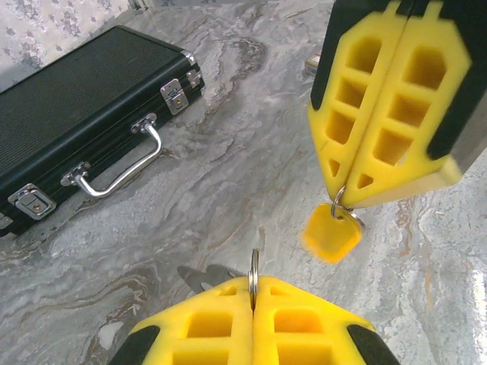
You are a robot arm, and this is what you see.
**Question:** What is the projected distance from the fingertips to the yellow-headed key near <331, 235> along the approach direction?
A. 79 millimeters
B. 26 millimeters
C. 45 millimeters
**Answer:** B

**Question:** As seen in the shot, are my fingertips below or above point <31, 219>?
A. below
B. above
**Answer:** A

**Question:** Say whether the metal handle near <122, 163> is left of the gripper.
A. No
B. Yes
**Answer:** B

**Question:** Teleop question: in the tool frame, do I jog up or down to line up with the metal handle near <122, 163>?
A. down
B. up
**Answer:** A

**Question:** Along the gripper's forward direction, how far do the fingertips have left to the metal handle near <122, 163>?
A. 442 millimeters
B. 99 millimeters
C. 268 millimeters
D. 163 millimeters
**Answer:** C

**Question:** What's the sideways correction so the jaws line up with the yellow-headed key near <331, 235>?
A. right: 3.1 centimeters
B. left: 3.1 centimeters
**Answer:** A

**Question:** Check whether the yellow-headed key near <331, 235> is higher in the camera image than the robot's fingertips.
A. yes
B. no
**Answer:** A

